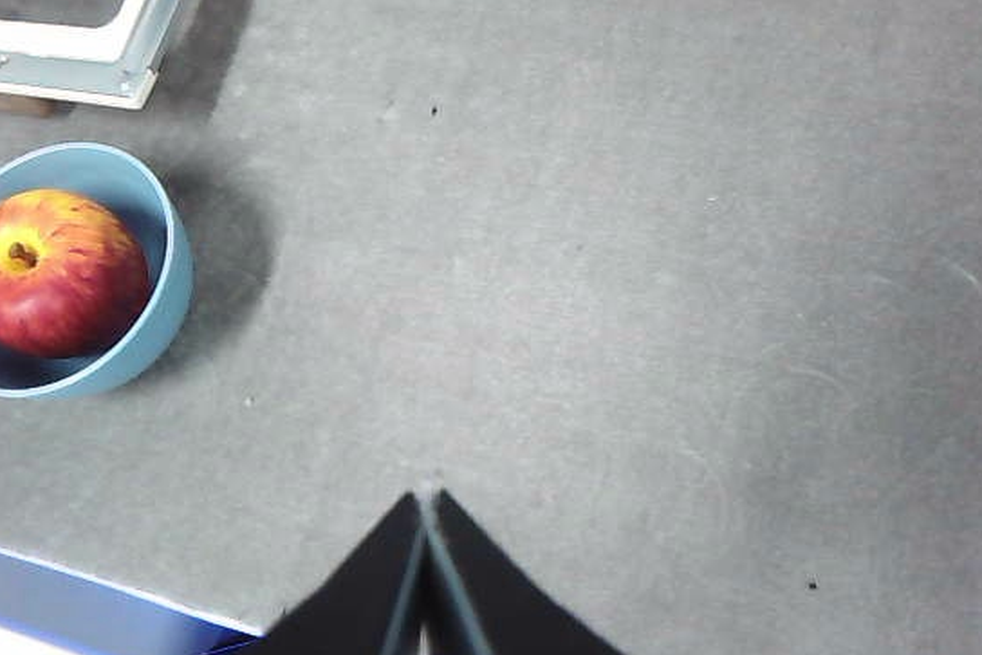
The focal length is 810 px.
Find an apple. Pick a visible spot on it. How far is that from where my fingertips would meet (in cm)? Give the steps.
Where the fingertips would meet: pixel (428, 511), depth ≈ 13.4 cm
Apple: pixel (51, 280), depth ≈ 34.2 cm
Ahead = object depth - fingertip depth = 34.2 - 13.4 = 20.8 cm
Right of the fingertips ≈ -15.8 cm
Down from the fingertips ≈ -5.7 cm
Straight-line distance = sqrt(ahead^2 + right^2 + down^2) = sqrt(20.8^2 + (-15.8)^2 + (-5.7)^2) = 26.7 cm
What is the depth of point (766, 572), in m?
0.309
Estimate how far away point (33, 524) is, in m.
0.378
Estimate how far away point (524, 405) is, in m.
0.349
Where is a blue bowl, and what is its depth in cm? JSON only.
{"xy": [100, 172], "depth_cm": 38.2}
